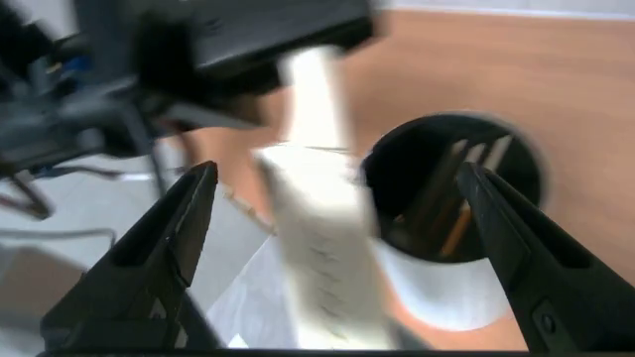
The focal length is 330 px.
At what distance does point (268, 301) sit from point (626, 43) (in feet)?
4.718

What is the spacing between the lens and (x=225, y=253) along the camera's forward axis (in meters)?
1.488

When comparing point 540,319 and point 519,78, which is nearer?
point 540,319

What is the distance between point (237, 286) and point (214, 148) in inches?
41.31

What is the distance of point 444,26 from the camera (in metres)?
0.651

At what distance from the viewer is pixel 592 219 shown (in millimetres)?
356

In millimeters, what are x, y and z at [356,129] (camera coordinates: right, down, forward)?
(73, -91, 583)

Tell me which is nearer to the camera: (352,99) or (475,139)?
(475,139)

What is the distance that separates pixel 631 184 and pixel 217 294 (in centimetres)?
157.8

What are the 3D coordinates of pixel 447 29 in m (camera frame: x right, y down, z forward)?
(0.262, -0.300, 0.636)

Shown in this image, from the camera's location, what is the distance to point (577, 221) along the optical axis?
0.361 meters

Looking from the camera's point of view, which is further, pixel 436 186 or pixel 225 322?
pixel 225 322

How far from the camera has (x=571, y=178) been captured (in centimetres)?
39.0

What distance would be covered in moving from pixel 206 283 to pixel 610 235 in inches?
58.25

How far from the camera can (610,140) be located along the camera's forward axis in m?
0.397

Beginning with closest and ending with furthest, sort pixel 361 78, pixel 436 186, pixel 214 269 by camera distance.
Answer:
pixel 436 186 < pixel 361 78 < pixel 214 269

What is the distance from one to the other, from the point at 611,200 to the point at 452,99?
25.7 centimetres

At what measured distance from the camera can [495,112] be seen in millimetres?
479

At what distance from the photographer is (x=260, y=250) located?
5.356 feet

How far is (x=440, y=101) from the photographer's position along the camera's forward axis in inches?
21.38

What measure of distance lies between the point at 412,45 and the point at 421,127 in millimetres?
457

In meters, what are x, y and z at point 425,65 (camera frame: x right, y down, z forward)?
(0.206, -0.216, 0.608)

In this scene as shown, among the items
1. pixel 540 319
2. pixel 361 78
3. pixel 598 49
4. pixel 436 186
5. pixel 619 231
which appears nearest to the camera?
pixel 540 319
